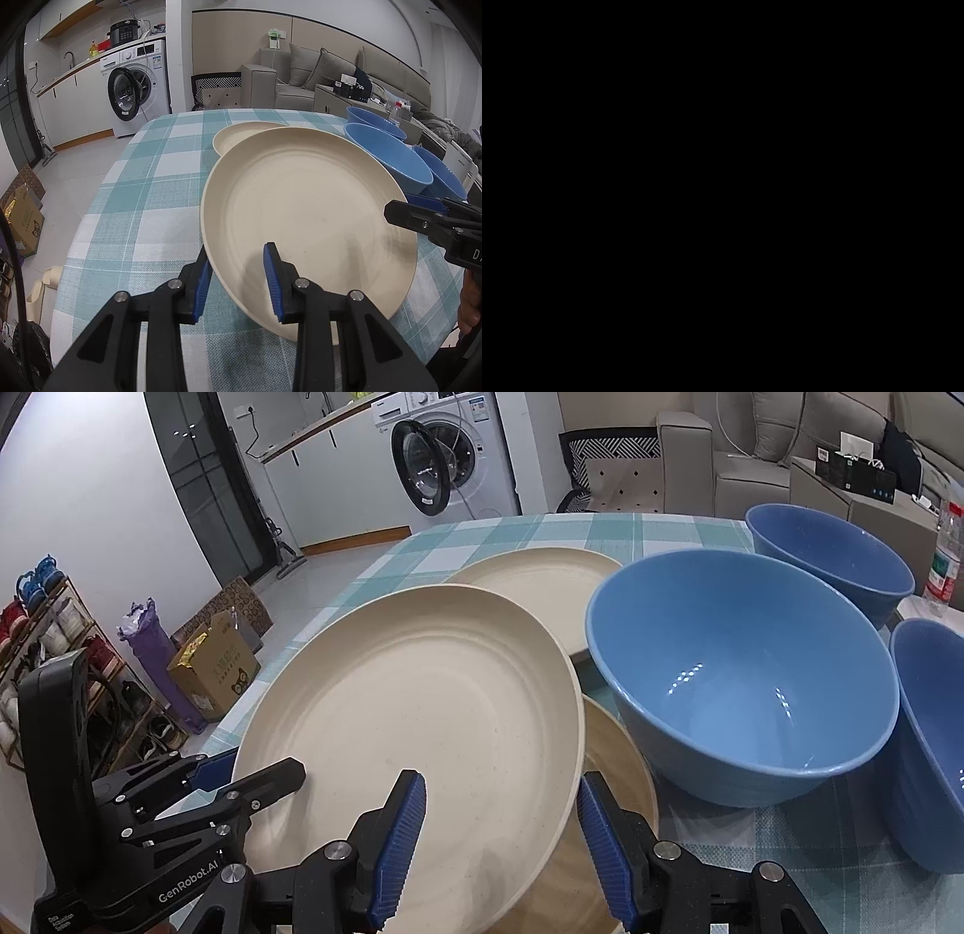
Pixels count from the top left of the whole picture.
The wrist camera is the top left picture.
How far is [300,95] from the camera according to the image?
1175mm

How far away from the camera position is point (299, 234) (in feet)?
0.478

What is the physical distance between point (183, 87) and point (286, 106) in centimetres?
85.4

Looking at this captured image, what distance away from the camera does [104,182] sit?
264 millimetres

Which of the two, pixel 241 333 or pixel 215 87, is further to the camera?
pixel 215 87

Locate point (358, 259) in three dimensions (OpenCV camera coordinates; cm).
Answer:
(10.3, 5.1, 13.1)

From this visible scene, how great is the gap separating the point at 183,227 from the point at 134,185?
12.8 cm

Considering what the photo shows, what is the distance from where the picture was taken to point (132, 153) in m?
0.333

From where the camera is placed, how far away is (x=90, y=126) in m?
1.369

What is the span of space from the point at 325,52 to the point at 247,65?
0.732 metres

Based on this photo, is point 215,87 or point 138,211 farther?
point 215,87

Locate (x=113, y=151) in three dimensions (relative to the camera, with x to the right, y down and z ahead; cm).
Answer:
(-110.3, -43.2, 129.8)

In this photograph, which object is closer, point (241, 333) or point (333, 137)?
point (241, 333)

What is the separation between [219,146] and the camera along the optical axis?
30.9cm

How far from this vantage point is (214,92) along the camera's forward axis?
5.864ft

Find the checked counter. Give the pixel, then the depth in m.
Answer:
[145,211], 0.220 m

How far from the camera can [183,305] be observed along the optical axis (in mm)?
68

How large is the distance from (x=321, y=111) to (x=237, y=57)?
1.223 metres
